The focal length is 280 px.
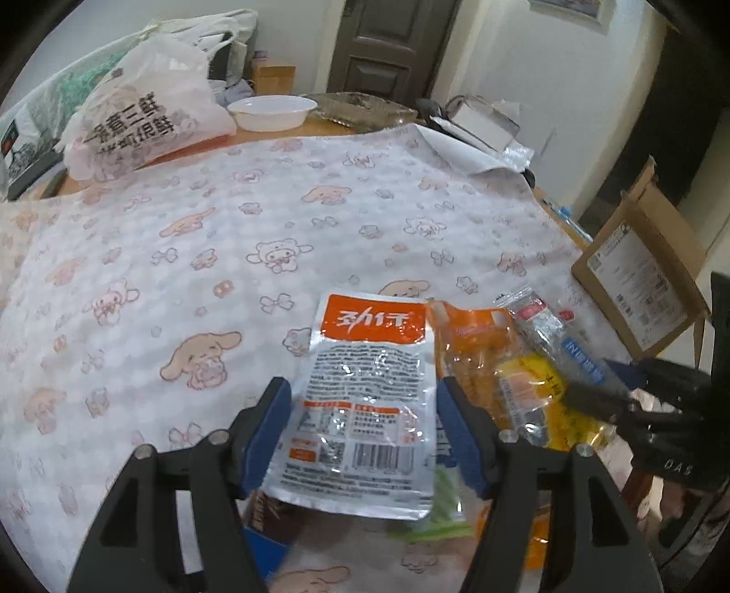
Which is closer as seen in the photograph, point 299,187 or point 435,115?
point 299,187

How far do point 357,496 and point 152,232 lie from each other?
0.235 meters

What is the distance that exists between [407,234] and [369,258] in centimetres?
5.1

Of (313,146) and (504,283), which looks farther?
(313,146)

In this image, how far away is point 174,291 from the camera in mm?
150

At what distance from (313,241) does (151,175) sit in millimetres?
232

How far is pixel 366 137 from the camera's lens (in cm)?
35.8

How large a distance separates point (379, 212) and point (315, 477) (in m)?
0.215

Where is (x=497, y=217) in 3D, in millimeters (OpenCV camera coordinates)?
(161, -110, 297)

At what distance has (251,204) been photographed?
0.215 m

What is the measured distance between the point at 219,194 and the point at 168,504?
0.244m

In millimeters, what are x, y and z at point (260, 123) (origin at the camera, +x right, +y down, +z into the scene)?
(-149, -266, 316)

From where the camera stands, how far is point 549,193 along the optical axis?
4.345 ft

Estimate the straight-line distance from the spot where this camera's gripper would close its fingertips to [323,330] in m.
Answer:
0.038

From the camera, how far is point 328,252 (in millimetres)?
197

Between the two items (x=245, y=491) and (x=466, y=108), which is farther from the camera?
(x=466, y=108)

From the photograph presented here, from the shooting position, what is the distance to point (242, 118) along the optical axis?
1.013 ft

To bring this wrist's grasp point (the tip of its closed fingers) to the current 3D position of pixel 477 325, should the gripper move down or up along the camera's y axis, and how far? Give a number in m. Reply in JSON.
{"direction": "up", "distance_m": 0.024}

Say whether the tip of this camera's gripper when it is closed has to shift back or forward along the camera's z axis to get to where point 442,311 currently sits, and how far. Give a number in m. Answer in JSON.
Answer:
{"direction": "forward", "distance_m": 0.036}

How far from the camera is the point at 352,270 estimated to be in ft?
0.627

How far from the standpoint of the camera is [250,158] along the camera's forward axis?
10.46 inches

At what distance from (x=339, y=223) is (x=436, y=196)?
0.439 ft

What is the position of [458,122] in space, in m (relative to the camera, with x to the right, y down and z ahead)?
(0.149, -0.294, 0.352)

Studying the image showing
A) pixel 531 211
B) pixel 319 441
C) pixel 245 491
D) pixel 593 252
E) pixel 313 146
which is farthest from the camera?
pixel 531 211

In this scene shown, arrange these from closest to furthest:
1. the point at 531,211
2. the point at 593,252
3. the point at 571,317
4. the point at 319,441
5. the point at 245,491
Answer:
the point at 245,491 < the point at 319,441 < the point at 571,317 < the point at 593,252 < the point at 531,211

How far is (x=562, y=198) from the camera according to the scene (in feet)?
4.109

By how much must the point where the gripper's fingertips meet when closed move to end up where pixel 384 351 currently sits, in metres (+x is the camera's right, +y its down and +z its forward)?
(0.011, -0.013, 0.012)
